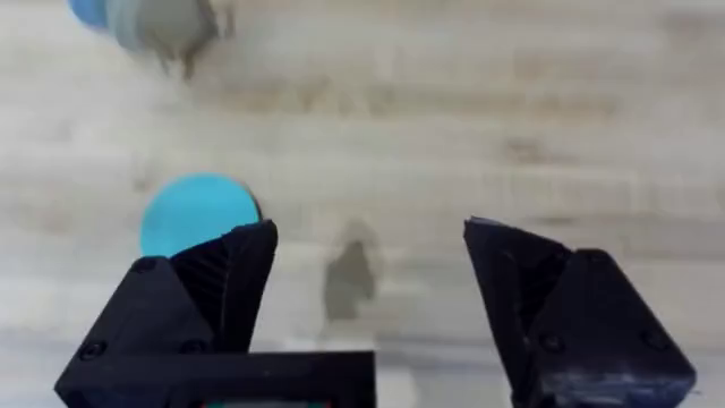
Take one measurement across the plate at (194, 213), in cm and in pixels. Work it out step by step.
Actual span ≈ 10.8 cm
Edges: (140, 230), (246, 189)
Span in the image = √((246 − 140)² + (230 − 189)²) = 114 px
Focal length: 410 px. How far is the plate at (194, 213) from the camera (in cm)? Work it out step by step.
Depth = focal length × actual span / span in the image = 410 × 10.8 / 114 = 38.8 cm
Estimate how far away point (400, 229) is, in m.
0.401
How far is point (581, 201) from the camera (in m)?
0.402
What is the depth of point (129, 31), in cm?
36.6
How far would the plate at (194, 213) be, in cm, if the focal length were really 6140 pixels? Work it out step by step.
Depth = focal length × actual span / span in the image = 6140 × 10.8 / 114 = 581.7 cm
